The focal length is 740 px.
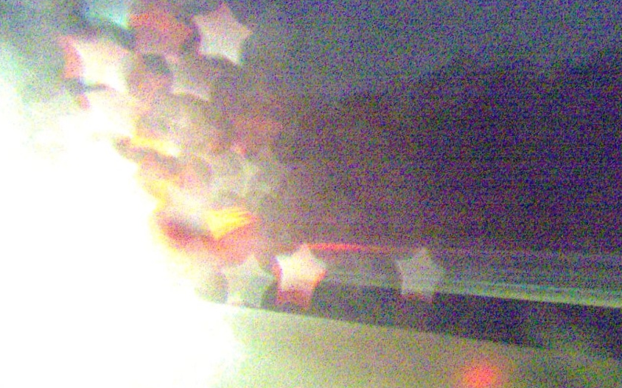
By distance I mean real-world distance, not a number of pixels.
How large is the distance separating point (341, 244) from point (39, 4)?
1907 inches

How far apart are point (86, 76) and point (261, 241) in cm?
5565

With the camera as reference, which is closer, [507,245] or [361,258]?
[507,245]

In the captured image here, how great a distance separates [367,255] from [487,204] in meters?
8.10

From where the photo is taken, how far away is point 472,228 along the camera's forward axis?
42879 mm

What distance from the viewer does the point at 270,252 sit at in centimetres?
5027

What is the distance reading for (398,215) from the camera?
49.6m

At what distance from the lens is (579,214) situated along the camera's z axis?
38595mm

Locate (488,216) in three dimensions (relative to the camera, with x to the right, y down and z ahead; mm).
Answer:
(10512, 1330, 42395)

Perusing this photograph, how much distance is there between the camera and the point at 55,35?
1.89 metres

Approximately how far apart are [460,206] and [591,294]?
137 ft

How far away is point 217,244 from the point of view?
182 feet

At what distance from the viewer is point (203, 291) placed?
9.15 meters

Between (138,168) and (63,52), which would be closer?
(63,52)

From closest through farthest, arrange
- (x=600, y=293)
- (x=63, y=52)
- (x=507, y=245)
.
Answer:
(x=63, y=52) → (x=600, y=293) → (x=507, y=245)

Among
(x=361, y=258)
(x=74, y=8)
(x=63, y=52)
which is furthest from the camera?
(x=361, y=258)

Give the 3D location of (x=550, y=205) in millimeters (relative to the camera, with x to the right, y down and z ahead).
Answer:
(13857, 680, 41076)

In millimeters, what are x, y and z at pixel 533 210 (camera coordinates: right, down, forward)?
(12944, 942, 41476)

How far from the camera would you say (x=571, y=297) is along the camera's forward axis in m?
5.24

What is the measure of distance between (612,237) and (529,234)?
5.02 m

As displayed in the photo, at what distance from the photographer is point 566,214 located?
39.2m

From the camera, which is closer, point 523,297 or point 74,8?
point 74,8

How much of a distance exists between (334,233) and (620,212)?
21.2 m
